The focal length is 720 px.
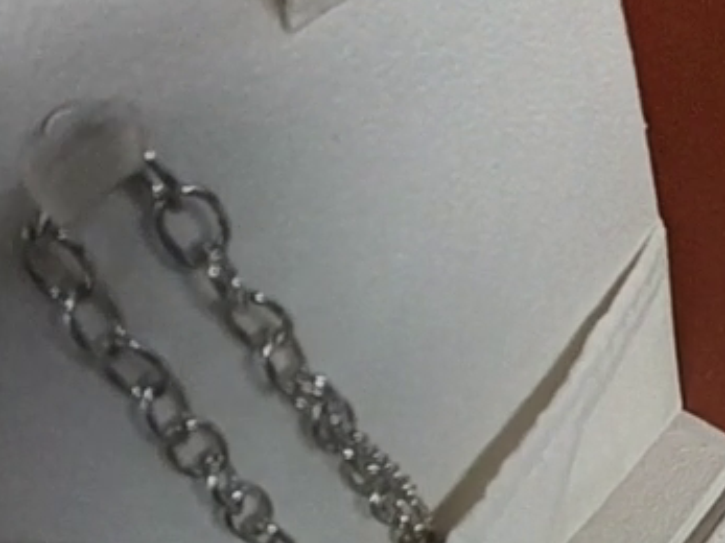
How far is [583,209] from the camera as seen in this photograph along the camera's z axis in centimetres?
9.9

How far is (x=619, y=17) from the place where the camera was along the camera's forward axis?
0.09 meters

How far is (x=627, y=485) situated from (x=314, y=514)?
0.283ft

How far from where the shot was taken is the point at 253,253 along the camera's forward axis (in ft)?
0.22

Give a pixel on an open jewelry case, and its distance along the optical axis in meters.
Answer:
[694, 153], 0.100 meters

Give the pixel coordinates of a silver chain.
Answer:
(283, 360)

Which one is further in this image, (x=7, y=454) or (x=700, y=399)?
(x=700, y=399)

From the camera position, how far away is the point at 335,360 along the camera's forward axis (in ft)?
0.25

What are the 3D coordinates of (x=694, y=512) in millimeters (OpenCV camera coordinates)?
(70, 48, 133)

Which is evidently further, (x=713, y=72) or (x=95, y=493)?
(x=713, y=72)

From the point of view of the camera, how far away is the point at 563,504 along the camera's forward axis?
12.7 cm

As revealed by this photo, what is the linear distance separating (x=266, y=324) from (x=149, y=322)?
1.3cm

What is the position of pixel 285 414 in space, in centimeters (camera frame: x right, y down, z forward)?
(-0.8, 1.5, 7.5)

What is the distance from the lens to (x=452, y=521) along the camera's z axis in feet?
0.34

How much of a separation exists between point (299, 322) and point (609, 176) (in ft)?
0.18

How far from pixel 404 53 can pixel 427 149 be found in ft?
0.04

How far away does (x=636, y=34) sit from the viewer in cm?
9.1

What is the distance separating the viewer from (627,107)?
0.10m

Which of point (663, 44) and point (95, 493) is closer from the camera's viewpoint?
point (95, 493)
